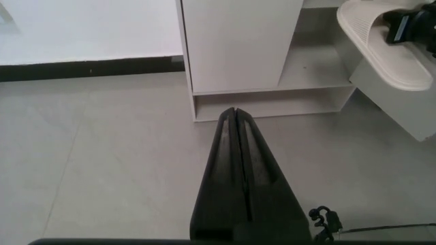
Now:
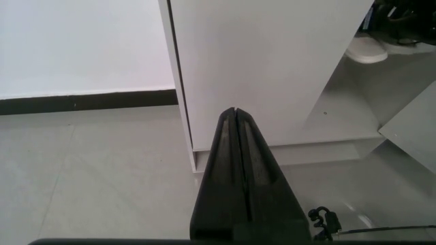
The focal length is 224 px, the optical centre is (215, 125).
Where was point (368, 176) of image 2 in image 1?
[343, 124]
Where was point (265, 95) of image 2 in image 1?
[250, 37]
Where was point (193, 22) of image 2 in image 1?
out of view
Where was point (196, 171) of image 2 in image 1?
[196, 119]
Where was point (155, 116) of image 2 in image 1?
[160, 80]
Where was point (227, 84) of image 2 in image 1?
[220, 25]
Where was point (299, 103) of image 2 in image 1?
[277, 46]
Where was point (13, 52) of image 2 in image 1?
[43, 19]
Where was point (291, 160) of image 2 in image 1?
[275, 111]
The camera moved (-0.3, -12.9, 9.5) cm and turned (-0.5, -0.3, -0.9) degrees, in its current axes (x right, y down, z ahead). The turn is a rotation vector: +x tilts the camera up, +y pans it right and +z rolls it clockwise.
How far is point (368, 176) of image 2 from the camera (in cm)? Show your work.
Match in image 1: (343, 124)
Lens distortion: small
Corrected for the turn = (343, 124) rotated by (0.5, 0.3, 0.9) degrees = (345, 124)
Shift in y = 124 − 176 = -52 px
Pixels from centre = 124 − 125 = -1 px
Depth = (focal length × move down − pixels from centre × move ahead) / shift = (224 × (-12.9) − (-1) × 9.5) / (-52) = (-2889.6 − (-9.5)) / (-52) = -2880.1 / (-52) = 55.4 cm
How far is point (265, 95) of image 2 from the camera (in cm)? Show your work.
Match in image 1: (250, 37)
Lens distortion: small
Corrected for the turn = (250, 37) rotated by (0.5, 0.3, 0.9) degrees = (253, 35)
Shift in y = 35 − 95 = -60 px
Pixels from centre = 35 − 125 = -90 px
Depth = (focal length × move down − pixels from centre × move ahead) / shift = (224 × (-12.9) − (-90) × 9.5) / (-60) = (-2889.6 − (-855)) / (-60) = -2034.6 / (-60) = 33.9 cm
